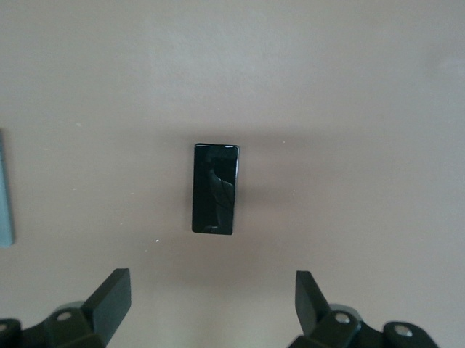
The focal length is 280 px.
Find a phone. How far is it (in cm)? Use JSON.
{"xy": [216, 188], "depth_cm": 46.7}
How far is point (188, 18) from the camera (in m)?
0.41
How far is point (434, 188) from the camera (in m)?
0.49
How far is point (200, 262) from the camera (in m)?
0.52
